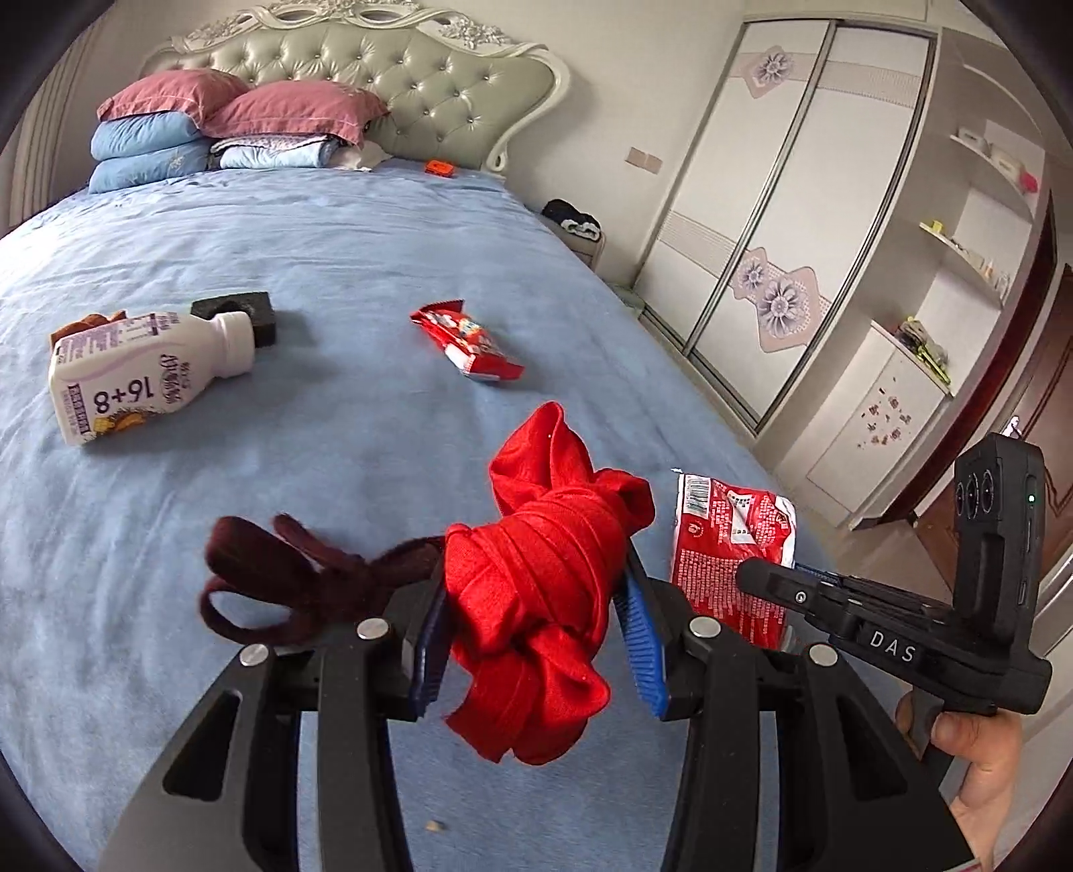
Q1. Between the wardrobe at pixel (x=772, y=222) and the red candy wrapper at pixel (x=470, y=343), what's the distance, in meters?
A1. Just about 1.642 m.

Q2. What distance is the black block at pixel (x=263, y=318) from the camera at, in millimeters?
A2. Close to 226 mm.

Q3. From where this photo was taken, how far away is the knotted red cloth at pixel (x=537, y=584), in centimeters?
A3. Estimated at 8.9 cm.

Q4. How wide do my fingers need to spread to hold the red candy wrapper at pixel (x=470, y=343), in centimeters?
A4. Maybe 3.3 cm.

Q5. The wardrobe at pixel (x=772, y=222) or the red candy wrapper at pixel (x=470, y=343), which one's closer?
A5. The closer one is the red candy wrapper.

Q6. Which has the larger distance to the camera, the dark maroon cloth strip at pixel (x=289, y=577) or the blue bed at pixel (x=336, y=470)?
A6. It's the blue bed.

